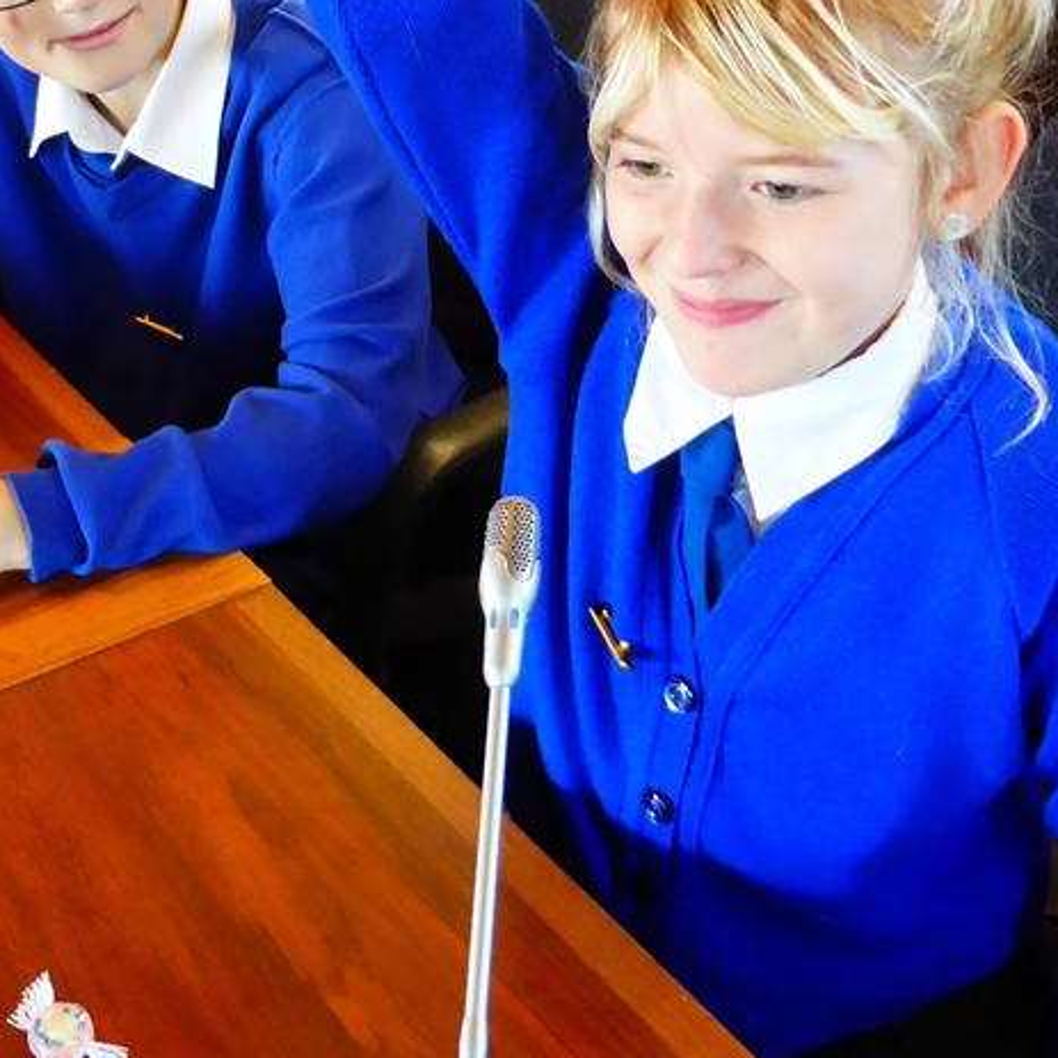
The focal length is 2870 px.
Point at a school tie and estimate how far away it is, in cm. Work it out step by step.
Location: (714, 510)
Opposite edges: (711, 433), (711, 608)
Span in pixels = 608 - 433 = 175 px
Physical span ≈ 8.7 cm
Depth = focal length * physical span / span in pixels = 2870 * 8.7 / 175 = 142.7 cm
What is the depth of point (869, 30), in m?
1.299
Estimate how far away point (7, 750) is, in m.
1.426
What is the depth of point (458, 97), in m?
1.469
